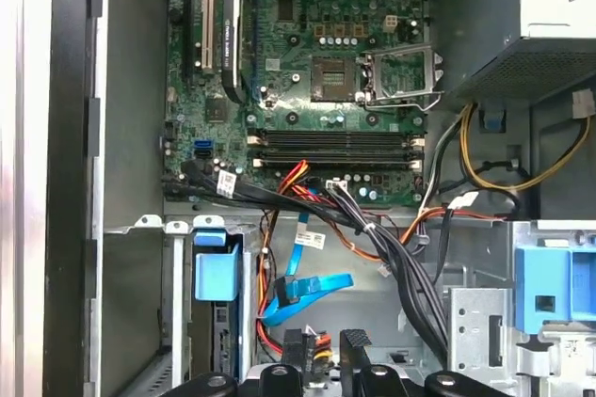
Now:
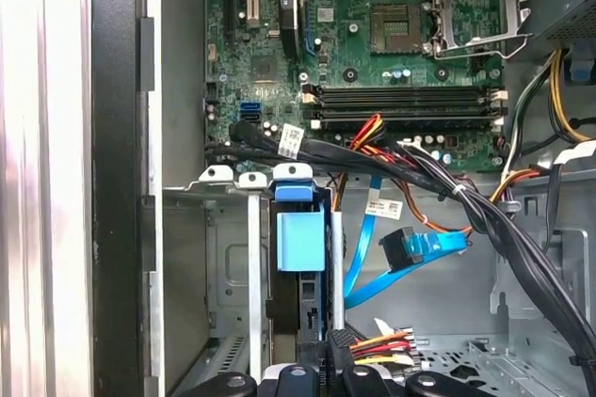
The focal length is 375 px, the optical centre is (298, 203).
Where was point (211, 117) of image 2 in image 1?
[168, 152]
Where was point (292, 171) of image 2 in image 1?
[208, 221]
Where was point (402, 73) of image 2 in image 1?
[336, 119]
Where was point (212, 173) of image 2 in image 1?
[145, 221]
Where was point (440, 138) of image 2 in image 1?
[366, 177]
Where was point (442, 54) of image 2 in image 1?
[372, 103]
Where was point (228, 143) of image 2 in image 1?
[181, 176]
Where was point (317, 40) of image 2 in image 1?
[263, 88]
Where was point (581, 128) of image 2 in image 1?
[491, 170]
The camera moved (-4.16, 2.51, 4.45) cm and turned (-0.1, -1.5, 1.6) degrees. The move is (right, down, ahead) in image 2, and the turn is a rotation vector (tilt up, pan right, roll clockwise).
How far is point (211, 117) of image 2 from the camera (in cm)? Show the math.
Same point in image 1: (168, 152)
Lens distortion: small
Without the rotation = (168, 152) rotated by (0.1, 1.5, -1.6) degrees = (178, 155)
Disparity in y = 155 - 117 = 38 px
Pixels from centre = 155 - 203 = -48 px
Depth = (focal length * move down - pixels from centre * move ahead) / disparity = (375 * 2.51 - (-48) * 4.45) / 38 = (941.25 - (-213.6)) / 38 = 1154.85 / 38 = 30.4 cm
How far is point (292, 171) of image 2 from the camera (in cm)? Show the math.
Same point in image 1: (208, 221)
Lens distortion: small
Without the rotation = (208, 221) rotated by (0.1, 1.5, -1.6) degrees = (219, 223)
Disparity in x = 219 - 292 = -73 px
Pixels from centre = 219 - 298 = -79 px
Depth = (focal length * move right - pixels from centre * move ahead) / disparity = (375 * (-4.16) - (-79) * 4.45) / (-73) = (-1560 - (-351.55)) / (-73) = -1208.45 / (-73) = 16.6 cm
